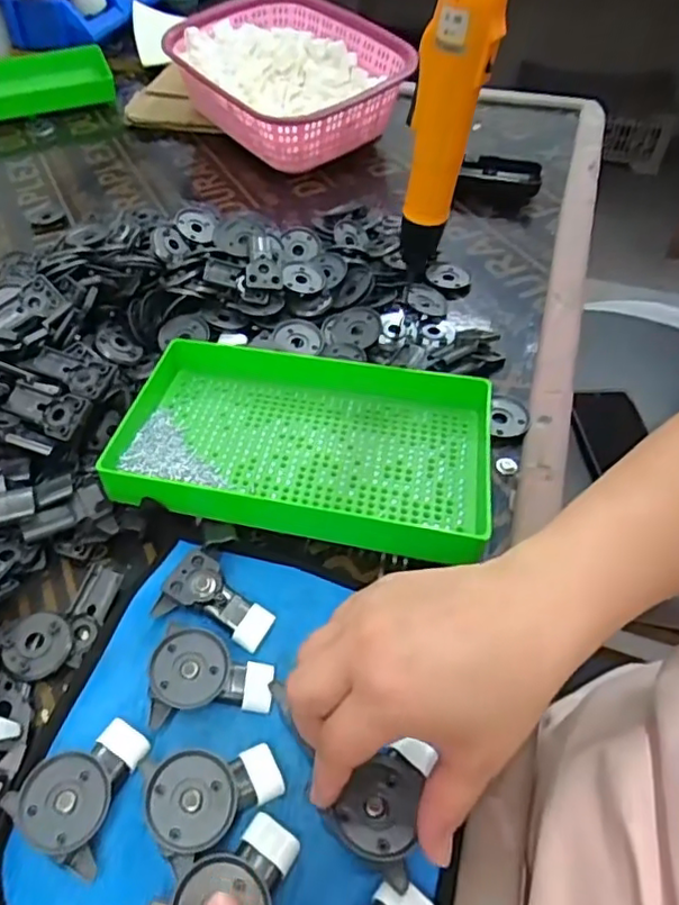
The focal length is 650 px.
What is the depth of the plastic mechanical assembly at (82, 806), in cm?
32.4
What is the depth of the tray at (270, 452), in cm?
45.4
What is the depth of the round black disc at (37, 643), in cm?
38.4
